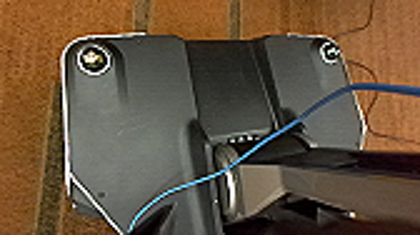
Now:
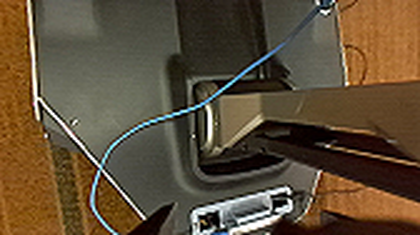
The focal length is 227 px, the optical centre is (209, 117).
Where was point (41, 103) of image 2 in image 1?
[71, 179]
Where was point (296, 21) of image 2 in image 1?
[304, 73]
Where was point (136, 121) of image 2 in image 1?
[160, 189]
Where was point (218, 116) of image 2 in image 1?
[239, 183]
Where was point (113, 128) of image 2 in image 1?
[138, 198]
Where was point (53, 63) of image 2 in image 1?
[83, 141]
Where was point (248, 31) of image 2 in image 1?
[259, 87]
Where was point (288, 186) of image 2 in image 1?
out of view
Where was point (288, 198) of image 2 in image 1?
out of view
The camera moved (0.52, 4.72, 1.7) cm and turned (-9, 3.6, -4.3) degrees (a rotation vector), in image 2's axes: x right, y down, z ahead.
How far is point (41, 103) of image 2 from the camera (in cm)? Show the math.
In image 1: (71, 179)
Lens distortion: small
With the camera's turn undone = (71, 179) rotated by (9, -3.6, 4.3) degrees = (52, 133)
Shift in y = 133 - 103 = 30 px
Pixels from centre = 133 - 117 = 16 px
Depth = (focal length * move down - pixels from centre * move ahead) / shift = (227 * 4.72 - 16 * 1.7) / 30 = (1071.44 - 27.2) / 30 = 1044.24 / 30 = 34.8 cm
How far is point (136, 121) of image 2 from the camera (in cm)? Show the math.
In image 1: (160, 189)
Lens distortion: small
With the camera's turn undone = (160, 189) rotated by (9, -3.6, 4.3) degrees = (143, 148)
Shift in y = 148 - 121 = 27 px
Pixels from centre = 148 - 117 = 31 px
Depth = (focal length * move down - pixels from centre * move ahead) / shift = (227 * 4.72 - 31 * 1.7) / 27 = (1071.44 - 52.7) / 27 = 1018.74 / 27 = 37.7 cm
